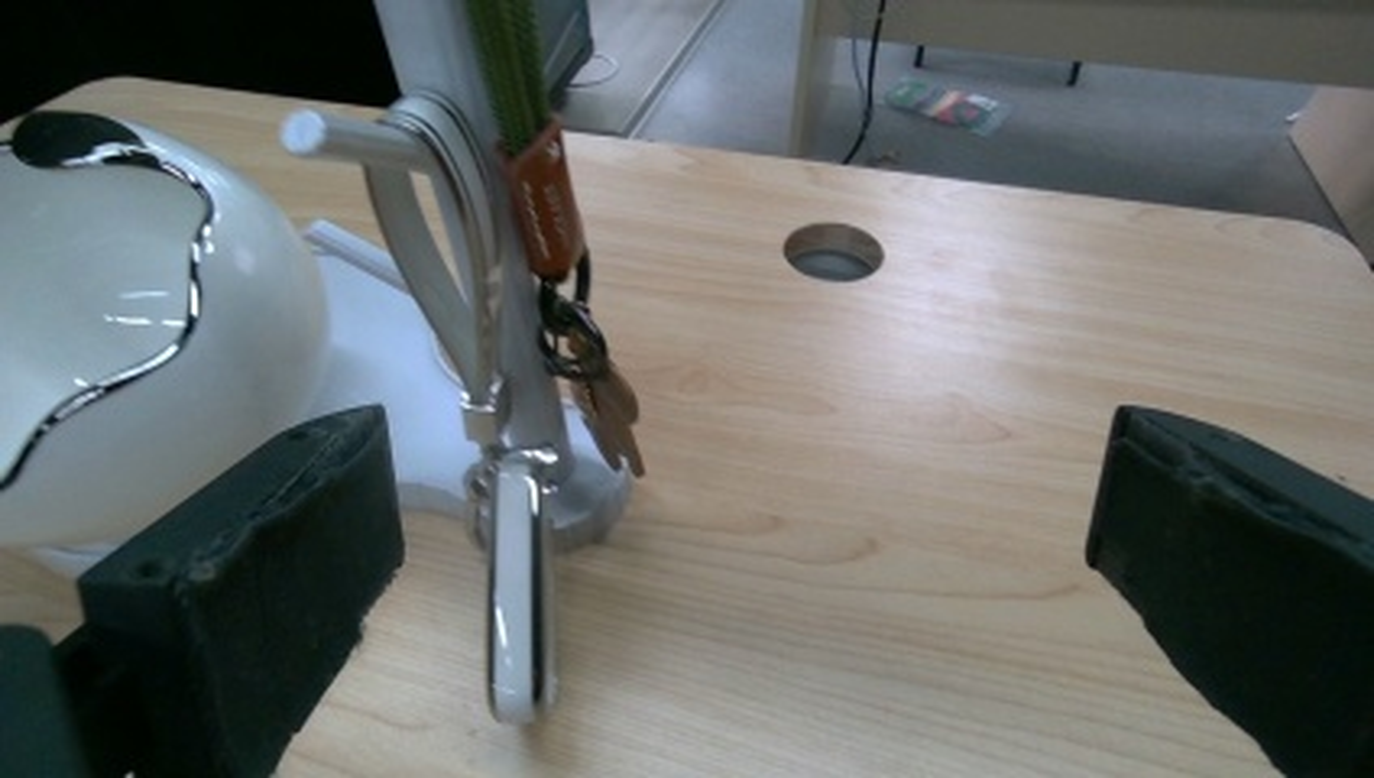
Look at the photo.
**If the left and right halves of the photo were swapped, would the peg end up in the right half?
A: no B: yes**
B

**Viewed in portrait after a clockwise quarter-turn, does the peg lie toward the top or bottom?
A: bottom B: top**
B

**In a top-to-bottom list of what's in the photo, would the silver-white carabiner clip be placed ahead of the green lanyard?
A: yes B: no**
B

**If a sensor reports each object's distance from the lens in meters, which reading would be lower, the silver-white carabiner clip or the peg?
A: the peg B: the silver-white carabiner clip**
A

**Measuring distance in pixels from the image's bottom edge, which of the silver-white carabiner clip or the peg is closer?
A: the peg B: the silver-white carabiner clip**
B

